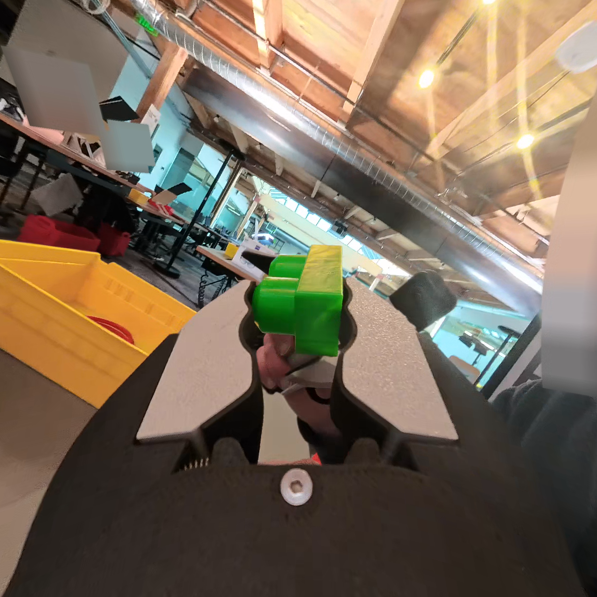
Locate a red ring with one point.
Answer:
[115,327]

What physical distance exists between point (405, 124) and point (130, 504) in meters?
4.591

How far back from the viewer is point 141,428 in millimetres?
62

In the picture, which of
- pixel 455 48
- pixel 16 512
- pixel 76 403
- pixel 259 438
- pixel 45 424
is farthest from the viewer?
pixel 455 48

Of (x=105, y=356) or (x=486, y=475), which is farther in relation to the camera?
(x=105, y=356)

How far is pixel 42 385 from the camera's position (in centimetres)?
31.2

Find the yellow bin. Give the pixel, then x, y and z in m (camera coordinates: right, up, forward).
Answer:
(51, 316), at (-0.288, -0.022, 0.308)

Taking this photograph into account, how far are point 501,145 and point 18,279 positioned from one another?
4330 mm

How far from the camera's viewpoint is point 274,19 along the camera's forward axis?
3.100m

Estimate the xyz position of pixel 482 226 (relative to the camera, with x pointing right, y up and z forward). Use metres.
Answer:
(2.977, 1.140, 4.283)

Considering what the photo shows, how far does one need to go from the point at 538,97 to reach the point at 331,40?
2.257 metres

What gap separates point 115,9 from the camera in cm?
442.9

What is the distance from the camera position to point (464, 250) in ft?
14.442

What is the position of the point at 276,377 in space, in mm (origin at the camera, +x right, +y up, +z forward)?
(-20, -76, 249)

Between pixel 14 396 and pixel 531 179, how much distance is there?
4.673 m

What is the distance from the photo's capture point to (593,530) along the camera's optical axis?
0.223 metres

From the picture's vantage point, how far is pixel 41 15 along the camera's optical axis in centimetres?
470.6

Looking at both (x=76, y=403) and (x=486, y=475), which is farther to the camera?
(x=76, y=403)

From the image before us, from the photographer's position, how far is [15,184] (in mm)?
3535
